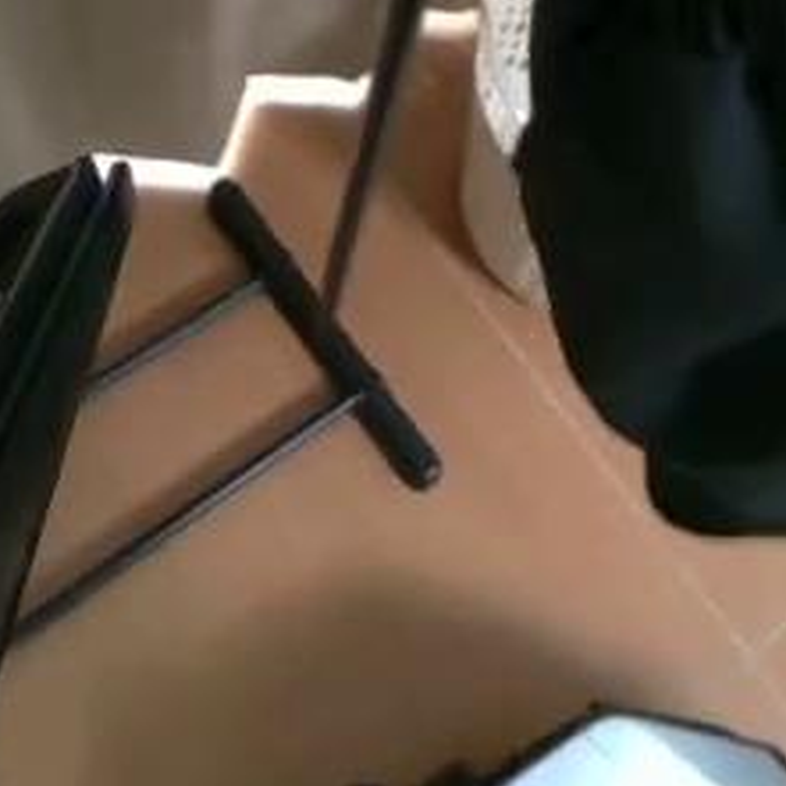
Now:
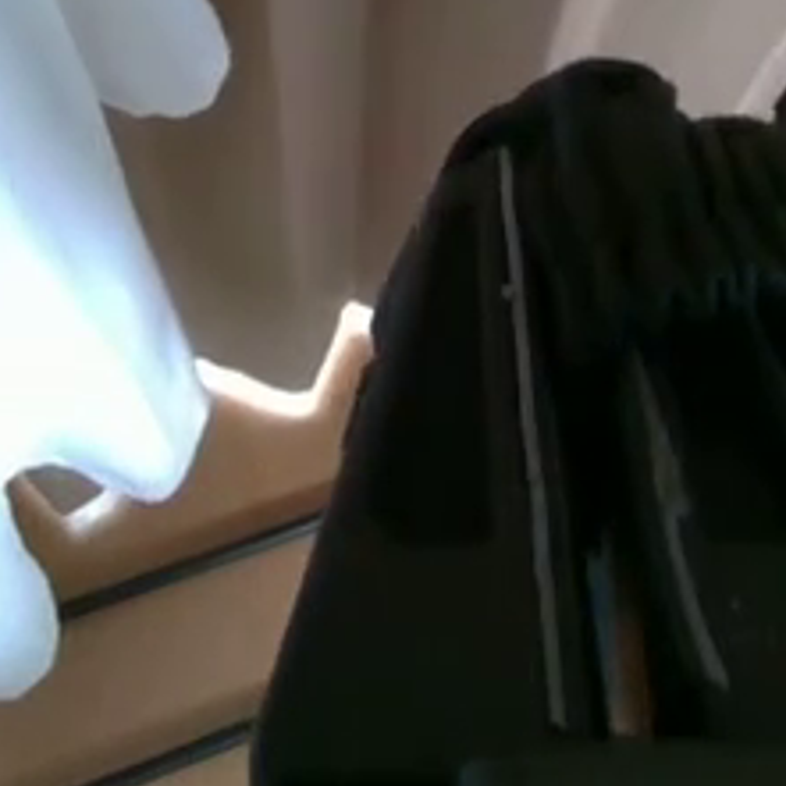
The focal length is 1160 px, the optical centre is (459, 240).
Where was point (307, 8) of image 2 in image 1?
out of view
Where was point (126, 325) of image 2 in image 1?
out of view
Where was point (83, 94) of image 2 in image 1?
out of view
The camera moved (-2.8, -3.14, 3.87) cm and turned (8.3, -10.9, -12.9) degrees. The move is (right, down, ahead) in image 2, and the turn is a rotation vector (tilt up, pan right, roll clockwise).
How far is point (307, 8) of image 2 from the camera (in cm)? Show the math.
In image 1: out of view, so can't triangulate
Depth: about 68.5 cm
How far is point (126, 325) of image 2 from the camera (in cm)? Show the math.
In image 1: out of view, so can't triangulate
Depth: about 67.7 cm
